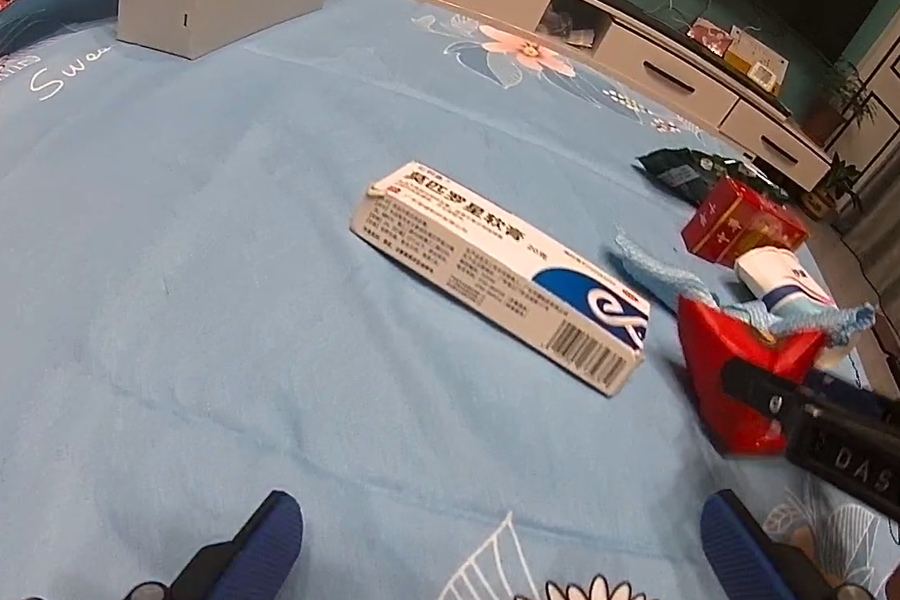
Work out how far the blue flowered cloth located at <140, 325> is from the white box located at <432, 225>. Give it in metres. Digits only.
0.120

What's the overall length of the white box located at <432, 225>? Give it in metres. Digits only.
0.133

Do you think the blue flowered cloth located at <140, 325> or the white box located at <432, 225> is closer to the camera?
blue flowered cloth

